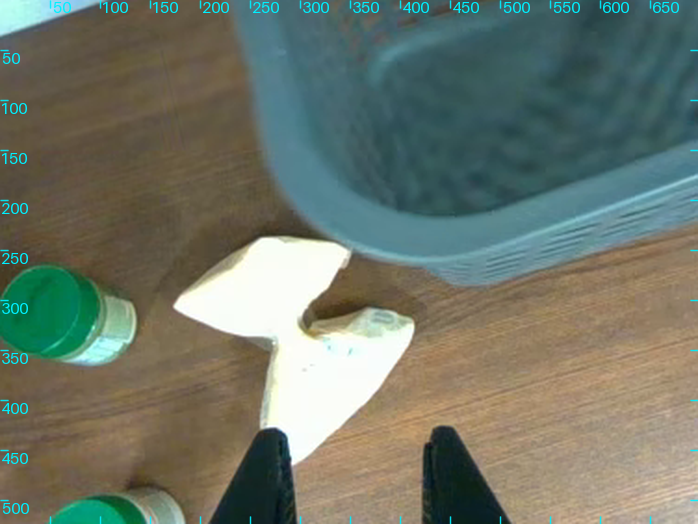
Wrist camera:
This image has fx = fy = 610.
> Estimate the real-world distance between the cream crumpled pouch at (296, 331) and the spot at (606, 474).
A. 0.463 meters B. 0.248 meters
B. 0.248 meters
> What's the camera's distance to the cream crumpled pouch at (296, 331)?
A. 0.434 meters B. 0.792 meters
A. 0.434 meters
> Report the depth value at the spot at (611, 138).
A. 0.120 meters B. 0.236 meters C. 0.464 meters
C. 0.464 meters
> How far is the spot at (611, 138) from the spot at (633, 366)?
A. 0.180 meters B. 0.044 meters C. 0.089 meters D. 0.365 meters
A. 0.180 meters
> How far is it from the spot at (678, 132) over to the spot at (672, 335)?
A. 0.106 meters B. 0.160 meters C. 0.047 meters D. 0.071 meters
B. 0.160 meters
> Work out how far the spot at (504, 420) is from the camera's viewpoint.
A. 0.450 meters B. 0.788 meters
A. 0.450 meters
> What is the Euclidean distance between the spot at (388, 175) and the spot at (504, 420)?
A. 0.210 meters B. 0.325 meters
A. 0.210 meters
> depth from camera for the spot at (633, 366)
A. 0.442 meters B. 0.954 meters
A. 0.442 meters
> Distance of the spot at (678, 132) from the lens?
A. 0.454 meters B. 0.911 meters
A. 0.454 meters
